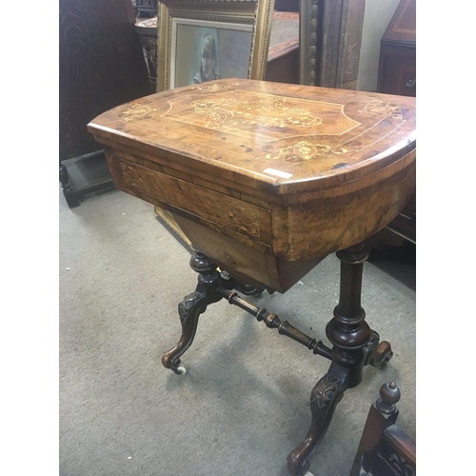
depth to the drawer front: 4.0 ft
range to the spot at (69,379): 5.9 ft
Euclidean the spot at (260,37)–the hinged table top @ (266,130): 2.1 ft
direct distance the spot at (226,207)–the drawer front @ (193,200): 0.3 ft
the hinged table top @ (266,130) depth from viewpoint: 4.0 ft
the spot at (266,220) observed depth: 3.6 ft
the spot at (260,37) depth from viewpoint: 5.7 ft
